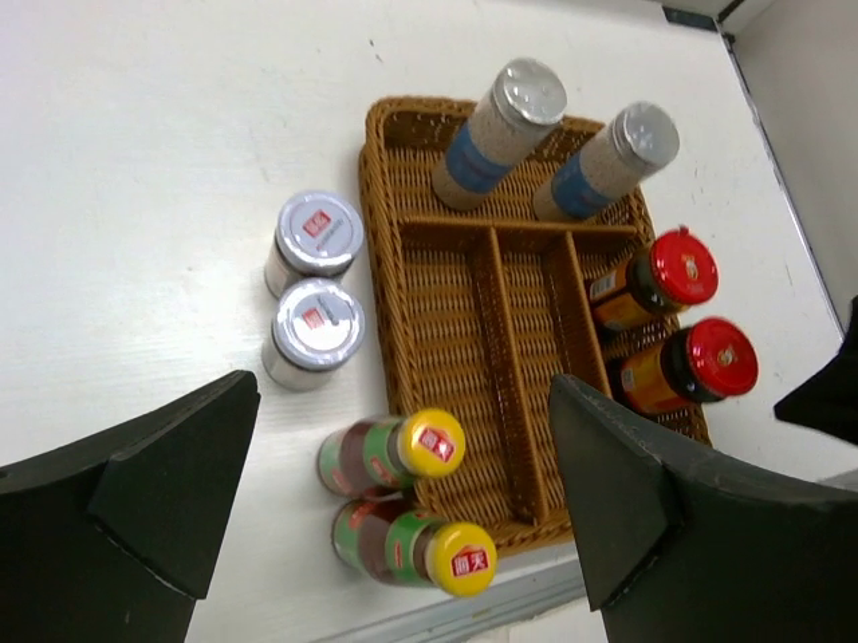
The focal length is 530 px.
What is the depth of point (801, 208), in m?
0.82
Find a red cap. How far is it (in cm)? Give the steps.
Pixel: (721, 358)
Endpoints: (709, 317), (734, 394)
Span in pixels = sqrt((734 - 709)^2 + (394 - 317)^2) = 81 px
Actual span: about 6.2 cm
Depth = focal length * actual span / span in pixels = 530 * 6.2 / 81 = 40.6 cm
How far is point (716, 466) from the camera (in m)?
0.08
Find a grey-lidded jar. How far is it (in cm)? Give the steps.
Pixel: (317, 324)
Endpoints: (279, 304), (339, 364)
Span in pixels = sqrt((339 - 279)^2 + (364 - 304)^2) = 85 px
Actual span: about 5.6 cm
Depth = focal length * actual span / span in pixels = 530 * 5.6 / 85 = 34.9 cm
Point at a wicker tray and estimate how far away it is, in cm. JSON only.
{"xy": [480, 298], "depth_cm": 49.5}
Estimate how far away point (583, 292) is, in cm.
48.8
